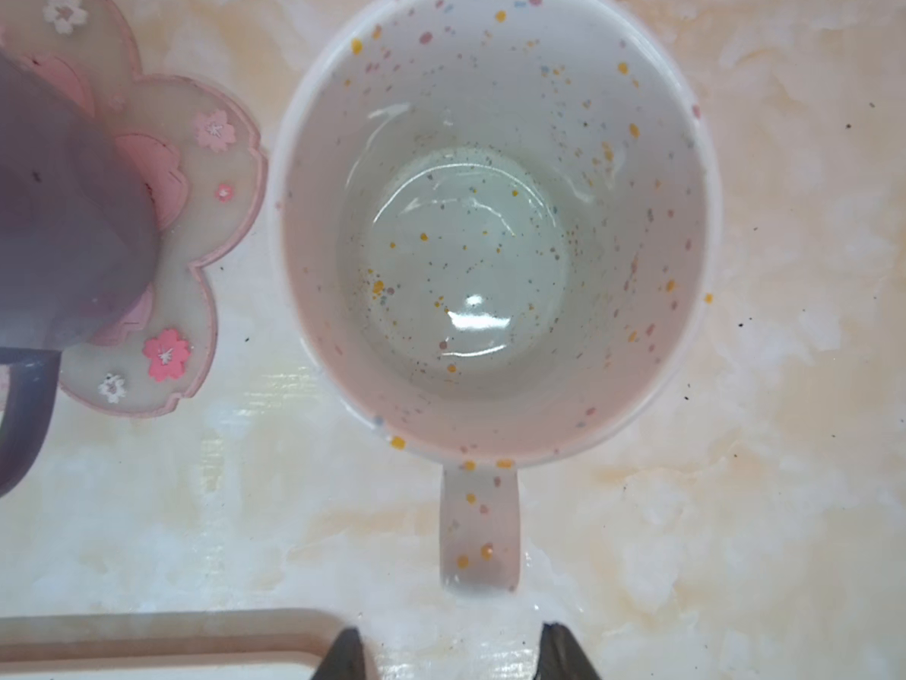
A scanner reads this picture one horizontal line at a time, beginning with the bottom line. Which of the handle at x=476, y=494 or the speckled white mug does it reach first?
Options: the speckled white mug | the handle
the handle
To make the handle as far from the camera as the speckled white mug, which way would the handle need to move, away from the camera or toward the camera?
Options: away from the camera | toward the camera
away from the camera
